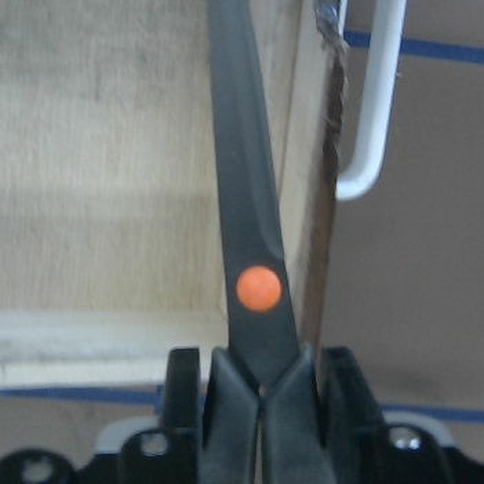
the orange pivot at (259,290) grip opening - 10 mm.
